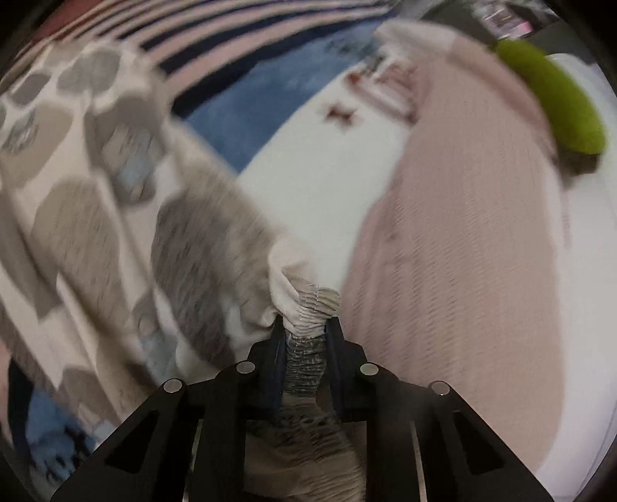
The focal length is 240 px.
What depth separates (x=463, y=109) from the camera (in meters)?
0.198

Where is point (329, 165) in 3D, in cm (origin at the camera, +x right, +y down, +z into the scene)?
(2.2, -7.8, 17.9)

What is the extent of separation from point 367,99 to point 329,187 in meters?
0.149

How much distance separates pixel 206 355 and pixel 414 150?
0.234 m

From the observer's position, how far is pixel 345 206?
0.572 ft

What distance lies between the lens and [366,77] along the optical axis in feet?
0.767

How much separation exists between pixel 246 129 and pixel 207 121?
0.107 ft

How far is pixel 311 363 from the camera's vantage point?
101 millimetres

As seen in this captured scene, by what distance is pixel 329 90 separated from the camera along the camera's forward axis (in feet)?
0.664

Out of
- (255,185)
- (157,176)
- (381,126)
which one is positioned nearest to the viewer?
(157,176)

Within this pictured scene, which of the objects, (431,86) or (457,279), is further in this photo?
(431,86)

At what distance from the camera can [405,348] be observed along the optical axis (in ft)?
0.384

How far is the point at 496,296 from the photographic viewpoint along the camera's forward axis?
0.120 meters

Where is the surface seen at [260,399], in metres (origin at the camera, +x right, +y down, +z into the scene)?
(-0.013, 0.042, 0.064)

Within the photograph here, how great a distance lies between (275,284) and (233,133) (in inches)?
4.89

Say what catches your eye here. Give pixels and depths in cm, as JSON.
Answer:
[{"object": "gathered elastic waistband", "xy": [308, 309], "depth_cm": 10.9}]

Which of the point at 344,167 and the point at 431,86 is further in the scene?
the point at 431,86

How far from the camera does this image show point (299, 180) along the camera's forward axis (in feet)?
0.550
